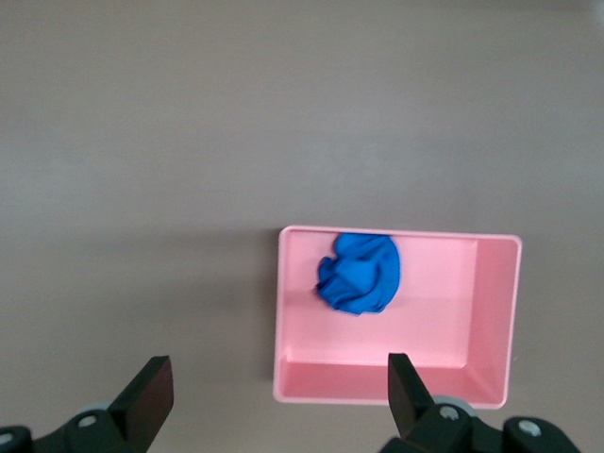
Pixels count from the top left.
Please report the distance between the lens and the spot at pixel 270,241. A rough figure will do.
Around 58 centimeters
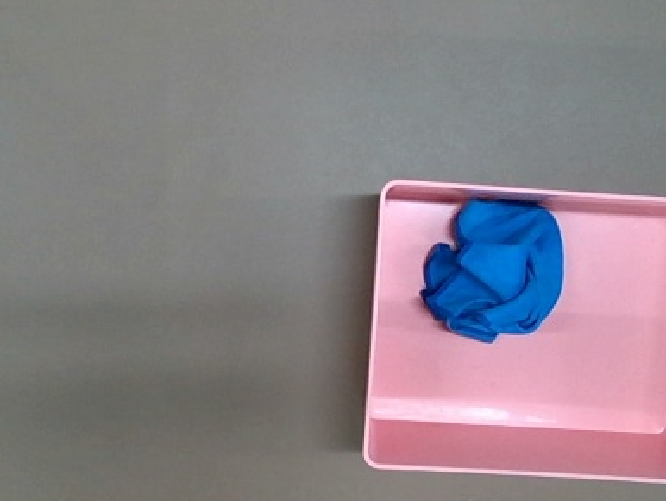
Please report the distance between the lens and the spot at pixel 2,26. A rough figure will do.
Around 62 centimeters
